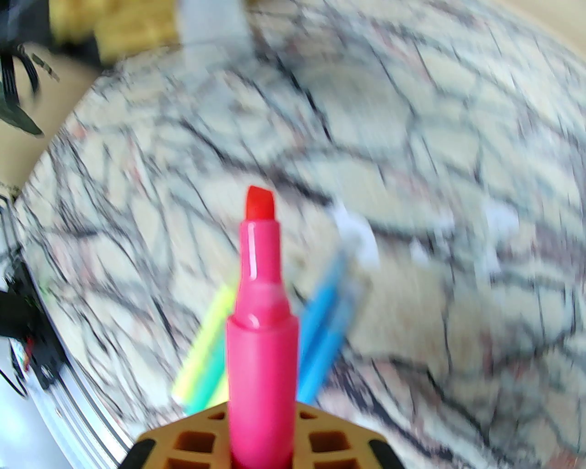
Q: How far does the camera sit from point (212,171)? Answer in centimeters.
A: 26.4
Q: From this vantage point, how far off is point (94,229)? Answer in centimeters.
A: 29.8
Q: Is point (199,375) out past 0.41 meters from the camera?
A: Nope
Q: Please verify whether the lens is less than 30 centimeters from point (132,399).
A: Yep
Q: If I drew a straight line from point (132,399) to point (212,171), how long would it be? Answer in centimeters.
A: 21.6
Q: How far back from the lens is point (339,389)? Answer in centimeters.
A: 17.8
